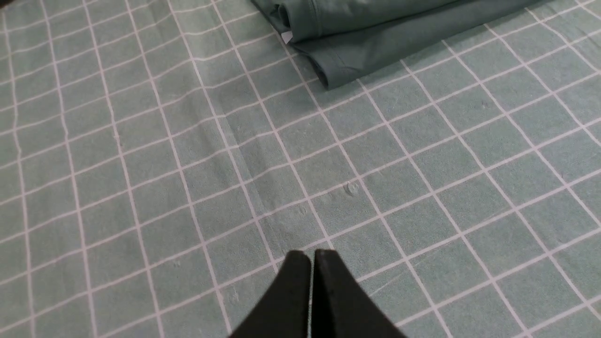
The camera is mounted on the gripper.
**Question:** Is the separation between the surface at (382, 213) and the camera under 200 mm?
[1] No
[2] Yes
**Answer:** 1

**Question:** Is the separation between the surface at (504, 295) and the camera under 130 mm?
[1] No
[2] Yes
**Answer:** 1

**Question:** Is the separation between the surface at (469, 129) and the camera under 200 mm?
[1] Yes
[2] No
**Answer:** 2

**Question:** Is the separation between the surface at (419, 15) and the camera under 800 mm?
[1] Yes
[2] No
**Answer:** 1

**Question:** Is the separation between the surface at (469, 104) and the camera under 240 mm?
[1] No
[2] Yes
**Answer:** 1

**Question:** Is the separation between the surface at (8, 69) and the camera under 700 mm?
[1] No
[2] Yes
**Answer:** 2

